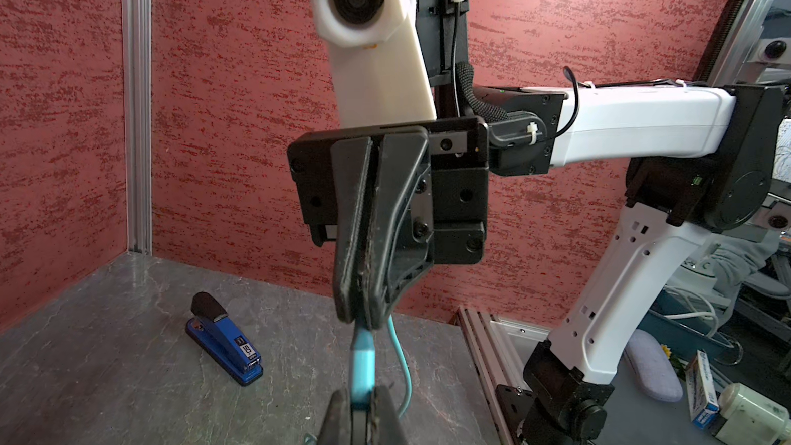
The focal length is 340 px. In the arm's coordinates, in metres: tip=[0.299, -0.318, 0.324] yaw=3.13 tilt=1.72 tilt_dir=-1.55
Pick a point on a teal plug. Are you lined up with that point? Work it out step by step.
Teal plug: pixel (362, 373)
Where the gripper would land if it went straight down: (360, 403)
Gap right in the image ~ 0.000 m
Gap up in the image ~ 0.003 m
Image right, in the arm's axes = (cos(yaw), sin(yaw)) = (cos(3.13), sin(3.13)) = (-1.000, 0.012)
Image up, in the arm's axes = (-sin(yaw), cos(yaw)) = (-0.012, -1.000)
Move = gap right * image right + gap up * image up = 0.000 * (-1.000, 0.012) + 0.003 * (-0.012, -1.000) = (0.000, -0.003) m
Goal = tip + move = (0.299, -0.318) + (0.000, -0.003) = (0.299, -0.321) m
Length of the move = sqrt(0.000**2 + (-0.003)**2) = 0.003 m
Lined up (within 0.02 m)? 0.003 < 0.02, so yes
